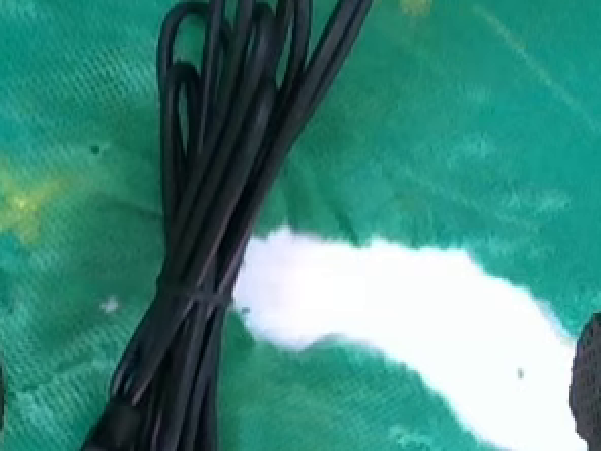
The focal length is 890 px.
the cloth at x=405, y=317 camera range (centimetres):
16.0
